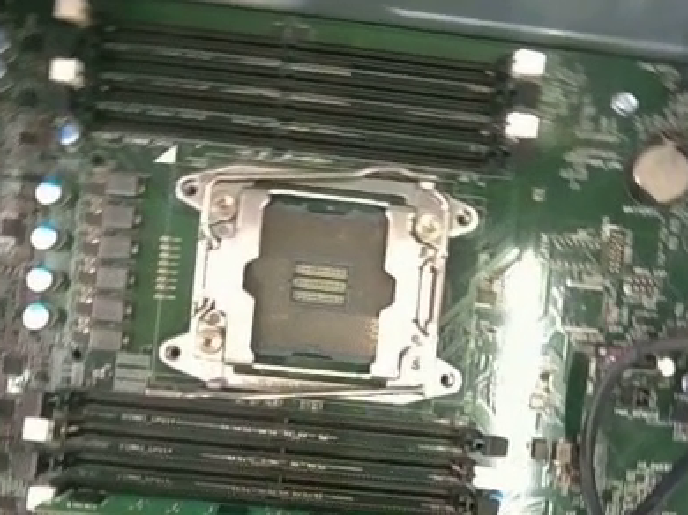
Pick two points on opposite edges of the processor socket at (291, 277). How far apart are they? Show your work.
Actual span ≈ 8.4 cm
Edge pixels: (195, 268), (441, 291)
Span in pixels = √((441 - 195)² + (291 - 268)²) = 247 px
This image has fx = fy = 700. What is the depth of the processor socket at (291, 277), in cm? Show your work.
Depth = focal length · actual span / span in pixels = 700 · 8.4 / 247 = 23.8 cm
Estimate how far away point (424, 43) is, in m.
0.237
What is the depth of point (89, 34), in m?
0.224
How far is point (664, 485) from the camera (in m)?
0.234
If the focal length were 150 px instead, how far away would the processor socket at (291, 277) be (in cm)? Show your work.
Depth = focal length · actual span / span in pixels = 150 · 8.4 / 247 = 5.1 cm
